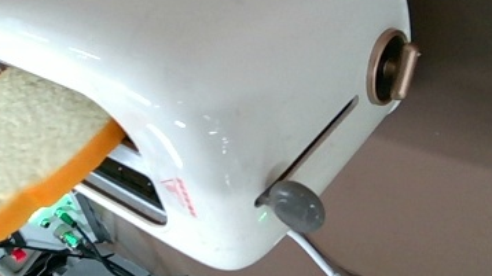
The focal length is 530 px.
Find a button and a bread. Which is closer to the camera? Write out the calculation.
Button: at (298, 205), depth ≈ 20.3 cm
Bread: at (17, 153), depth ≈ 25.2 cm
Comparison: 20.3 < 25.2
Closer: button
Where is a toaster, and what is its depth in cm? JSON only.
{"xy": [193, 55], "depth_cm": 20.7}
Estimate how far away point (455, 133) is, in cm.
32.3
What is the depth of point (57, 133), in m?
0.253
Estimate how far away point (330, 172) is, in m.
0.267
